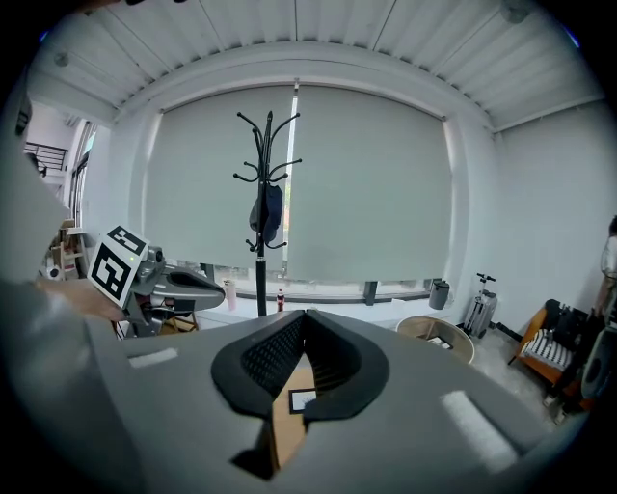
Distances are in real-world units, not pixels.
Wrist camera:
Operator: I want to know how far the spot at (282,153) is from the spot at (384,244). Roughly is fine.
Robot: 4 feet
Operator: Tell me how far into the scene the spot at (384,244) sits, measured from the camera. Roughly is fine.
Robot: 4 feet
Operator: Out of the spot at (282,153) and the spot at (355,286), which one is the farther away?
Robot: the spot at (355,286)
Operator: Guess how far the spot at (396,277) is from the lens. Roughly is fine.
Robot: 4 feet
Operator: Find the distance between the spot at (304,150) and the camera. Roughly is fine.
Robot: 4 feet
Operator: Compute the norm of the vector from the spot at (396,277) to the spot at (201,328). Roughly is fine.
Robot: 7 feet
